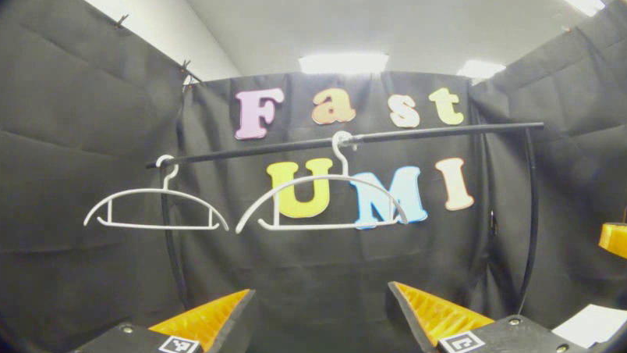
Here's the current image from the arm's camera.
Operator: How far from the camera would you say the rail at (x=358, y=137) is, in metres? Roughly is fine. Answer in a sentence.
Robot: The distance between the lens and the rail at (x=358, y=137) is 0.51 metres.
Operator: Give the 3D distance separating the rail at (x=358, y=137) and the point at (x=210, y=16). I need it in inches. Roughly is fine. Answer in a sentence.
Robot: The actual distance between the rail at (x=358, y=137) and the point at (x=210, y=16) is close to 103 inches.
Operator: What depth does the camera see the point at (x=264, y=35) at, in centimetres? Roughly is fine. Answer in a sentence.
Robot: Along the camera's viewing axis, the point at (x=264, y=35) is 240 centimetres out.
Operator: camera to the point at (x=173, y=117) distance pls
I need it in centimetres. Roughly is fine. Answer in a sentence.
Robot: The depth of the point at (x=173, y=117) is 128 centimetres.
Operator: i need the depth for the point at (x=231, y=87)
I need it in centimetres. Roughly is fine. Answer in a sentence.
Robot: The distance from the camera to the point at (x=231, y=87) is 142 centimetres.
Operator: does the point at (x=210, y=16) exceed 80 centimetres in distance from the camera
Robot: yes
